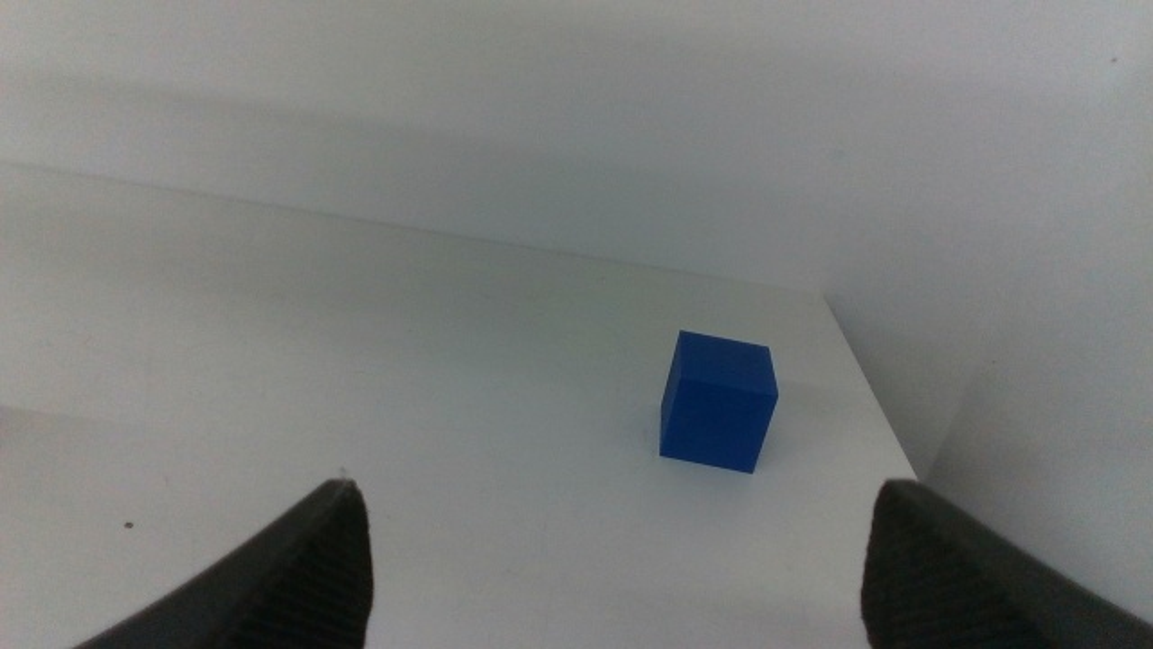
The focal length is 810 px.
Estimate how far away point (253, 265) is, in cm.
53.2
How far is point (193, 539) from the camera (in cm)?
33.0
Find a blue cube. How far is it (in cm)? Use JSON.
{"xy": [717, 404], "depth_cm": 39.8}
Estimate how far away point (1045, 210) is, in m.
0.619
